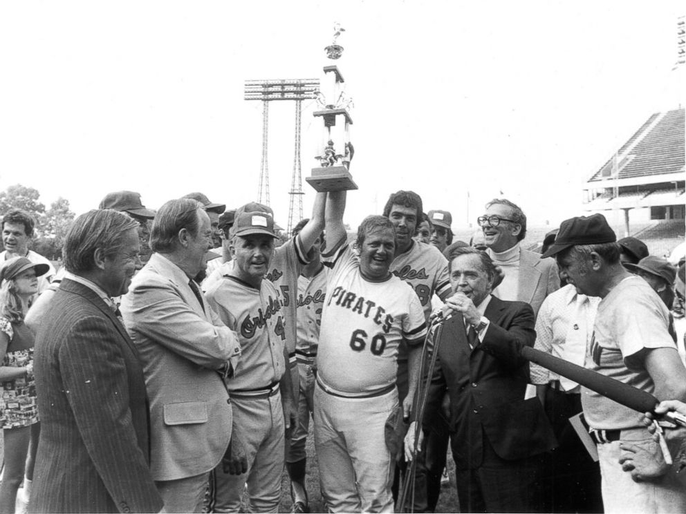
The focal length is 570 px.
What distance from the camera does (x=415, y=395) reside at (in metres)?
3.77

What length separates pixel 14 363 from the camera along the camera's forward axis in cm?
427

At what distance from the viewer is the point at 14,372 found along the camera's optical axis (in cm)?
422

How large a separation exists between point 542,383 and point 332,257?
1.73 meters

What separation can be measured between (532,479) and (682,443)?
146 centimetres

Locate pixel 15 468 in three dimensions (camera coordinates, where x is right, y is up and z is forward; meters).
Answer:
(-2.37, -1.53, 4.11)

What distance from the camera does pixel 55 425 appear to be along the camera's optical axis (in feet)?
6.79

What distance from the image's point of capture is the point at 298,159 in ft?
127

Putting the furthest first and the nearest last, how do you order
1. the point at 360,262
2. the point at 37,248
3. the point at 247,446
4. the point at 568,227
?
1. the point at 37,248
2. the point at 360,262
3. the point at 247,446
4. the point at 568,227

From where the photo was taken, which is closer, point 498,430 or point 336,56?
point 498,430

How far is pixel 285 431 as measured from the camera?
3744 mm

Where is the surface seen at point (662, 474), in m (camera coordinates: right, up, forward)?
(1.31, -0.89, 2.33)

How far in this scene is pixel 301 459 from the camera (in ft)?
15.8

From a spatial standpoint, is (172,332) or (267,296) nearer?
(172,332)

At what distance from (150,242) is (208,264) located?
8.05ft

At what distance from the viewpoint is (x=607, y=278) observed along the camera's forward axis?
2553 mm

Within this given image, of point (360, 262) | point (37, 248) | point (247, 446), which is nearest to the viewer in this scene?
point (247, 446)

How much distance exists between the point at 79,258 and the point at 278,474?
1925mm

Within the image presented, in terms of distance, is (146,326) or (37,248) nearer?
(146,326)

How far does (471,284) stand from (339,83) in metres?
1.81

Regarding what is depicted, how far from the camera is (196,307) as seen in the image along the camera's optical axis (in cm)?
290

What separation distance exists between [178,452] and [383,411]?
1.40 meters

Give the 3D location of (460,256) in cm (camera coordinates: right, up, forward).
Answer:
(73, 0, 352)
